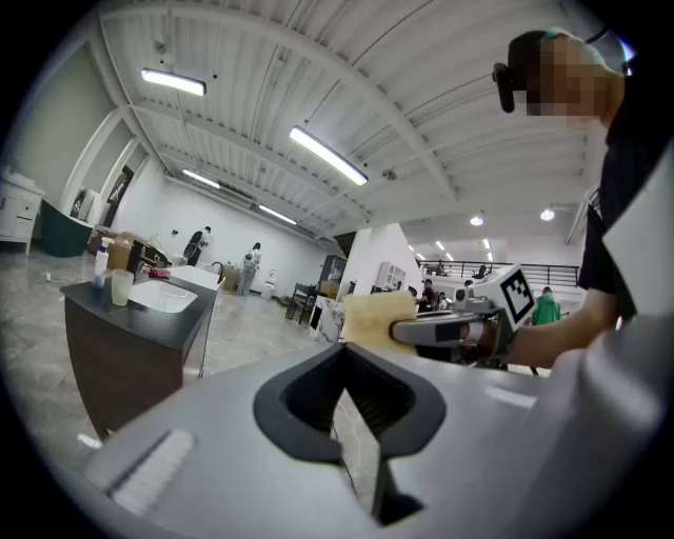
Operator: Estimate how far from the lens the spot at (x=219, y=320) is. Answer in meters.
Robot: Approximately 2.017 m.
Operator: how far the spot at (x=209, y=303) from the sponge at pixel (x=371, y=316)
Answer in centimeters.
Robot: Approximately 87.8 cm.
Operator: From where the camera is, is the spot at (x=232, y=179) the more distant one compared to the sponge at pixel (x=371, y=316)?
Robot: Yes.
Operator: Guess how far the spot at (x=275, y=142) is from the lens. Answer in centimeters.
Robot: Approximately 208.9 cm.
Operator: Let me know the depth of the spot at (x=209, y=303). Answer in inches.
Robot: Approximately 26.3 in.
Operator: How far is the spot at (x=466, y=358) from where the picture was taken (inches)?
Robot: Approximately 6.0 in.
